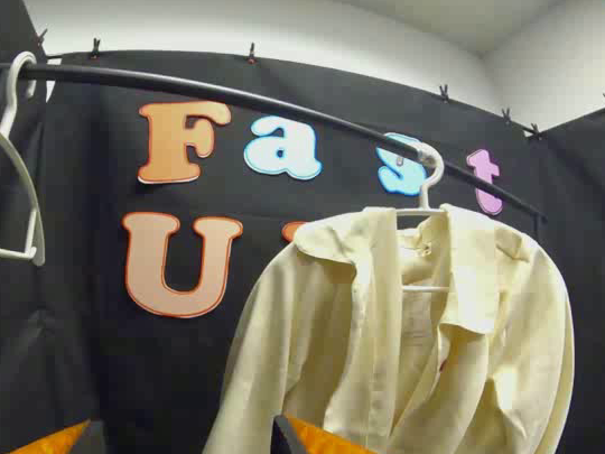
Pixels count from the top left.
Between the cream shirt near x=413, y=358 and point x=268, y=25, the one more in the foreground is the cream shirt near x=413, y=358.
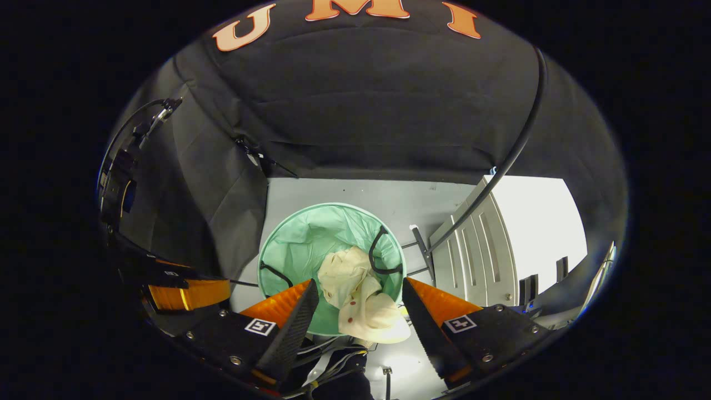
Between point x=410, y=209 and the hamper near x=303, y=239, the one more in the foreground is the hamper near x=303, y=239.
